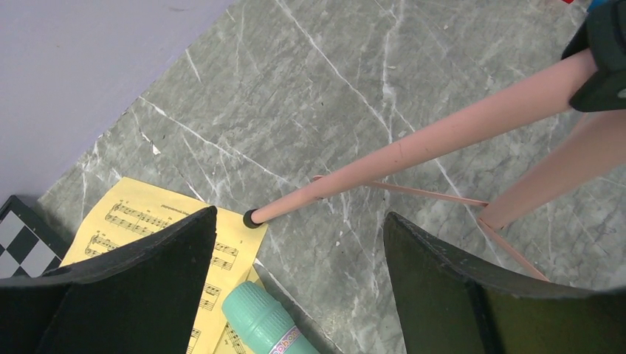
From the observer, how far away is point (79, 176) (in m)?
0.422

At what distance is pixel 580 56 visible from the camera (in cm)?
7.8

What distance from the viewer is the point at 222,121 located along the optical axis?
1.294ft

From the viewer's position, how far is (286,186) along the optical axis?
1.140 ft

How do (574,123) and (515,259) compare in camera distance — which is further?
(574,123)

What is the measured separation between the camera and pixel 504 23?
0.347 metres

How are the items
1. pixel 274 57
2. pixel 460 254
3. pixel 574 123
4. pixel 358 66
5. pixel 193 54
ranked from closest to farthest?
pixel 460 254 → pixel 574 123 → pixel 358 66 → pixel 274 57 → pixel 193 54

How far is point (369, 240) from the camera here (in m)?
0.310

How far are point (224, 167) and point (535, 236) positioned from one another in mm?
321

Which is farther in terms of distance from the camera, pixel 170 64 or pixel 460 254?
pixel 170 64

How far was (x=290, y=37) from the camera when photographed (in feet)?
1.344

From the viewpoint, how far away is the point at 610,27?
70 mm

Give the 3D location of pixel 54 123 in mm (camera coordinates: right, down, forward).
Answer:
(-322, -69, 394)

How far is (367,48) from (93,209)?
37.7cm

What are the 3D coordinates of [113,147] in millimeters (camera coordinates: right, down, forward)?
(-266, -43, 423)

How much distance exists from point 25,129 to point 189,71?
20.3 cm

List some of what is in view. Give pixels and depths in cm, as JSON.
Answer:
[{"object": "yellow sheet music", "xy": [140, 217], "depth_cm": 36.2}]

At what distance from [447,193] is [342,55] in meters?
0.203
